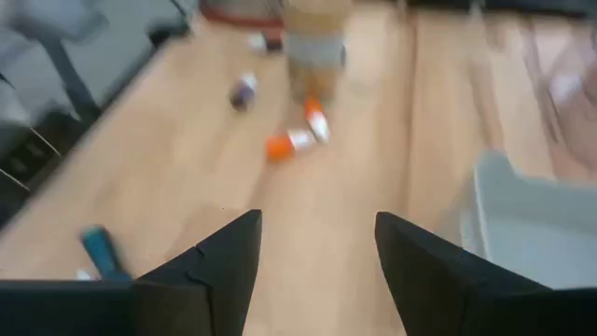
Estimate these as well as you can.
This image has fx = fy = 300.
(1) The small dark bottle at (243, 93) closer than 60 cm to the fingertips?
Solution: yep
